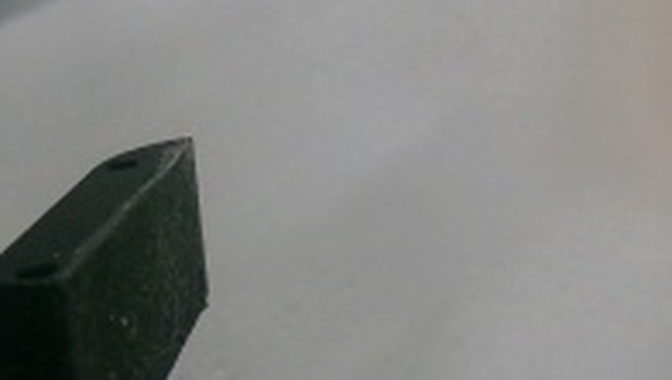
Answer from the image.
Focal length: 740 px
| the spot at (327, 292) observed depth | 18cm |
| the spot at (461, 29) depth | 23cm |
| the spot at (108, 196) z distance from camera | 9cm |
